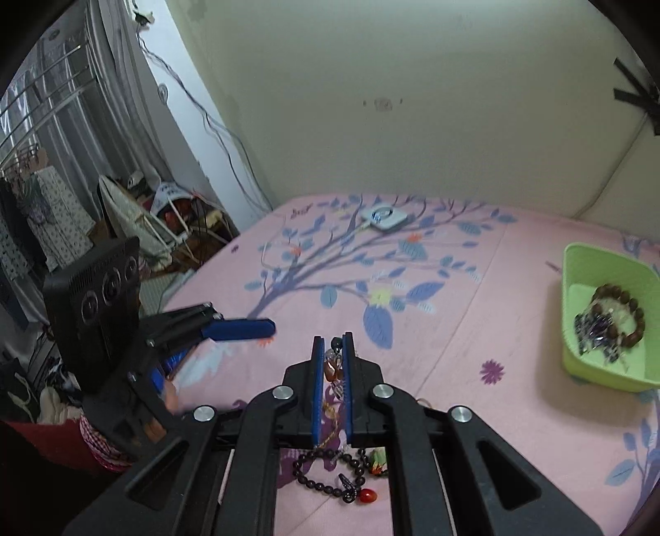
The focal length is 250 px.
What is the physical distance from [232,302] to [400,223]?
35.3 cm

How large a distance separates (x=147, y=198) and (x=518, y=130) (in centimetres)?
174.1

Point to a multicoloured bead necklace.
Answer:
(335,371)

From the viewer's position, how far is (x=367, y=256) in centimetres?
41.7

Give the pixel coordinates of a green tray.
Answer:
[578, 256]

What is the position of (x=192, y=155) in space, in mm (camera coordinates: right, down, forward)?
(-457, -411, 666)

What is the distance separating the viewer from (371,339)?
29.6cm

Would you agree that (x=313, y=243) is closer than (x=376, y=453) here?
No

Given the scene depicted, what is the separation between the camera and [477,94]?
10.38 inches

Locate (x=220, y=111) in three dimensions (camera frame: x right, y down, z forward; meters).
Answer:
(-0.371, -0.565, 0.646)

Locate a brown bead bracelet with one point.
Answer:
(638, 316)

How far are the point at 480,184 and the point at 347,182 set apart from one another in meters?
0.324

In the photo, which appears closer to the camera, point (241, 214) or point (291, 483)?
point (291, 483)

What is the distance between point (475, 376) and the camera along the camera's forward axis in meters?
0.211

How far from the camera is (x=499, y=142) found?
11.80 inches

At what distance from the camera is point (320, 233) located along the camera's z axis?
0.532m

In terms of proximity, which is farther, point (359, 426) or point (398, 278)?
point (398, 278)

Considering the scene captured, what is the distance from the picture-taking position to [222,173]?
74.7cm

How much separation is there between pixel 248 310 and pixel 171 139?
0.757 meters

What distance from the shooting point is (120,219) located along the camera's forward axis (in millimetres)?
599
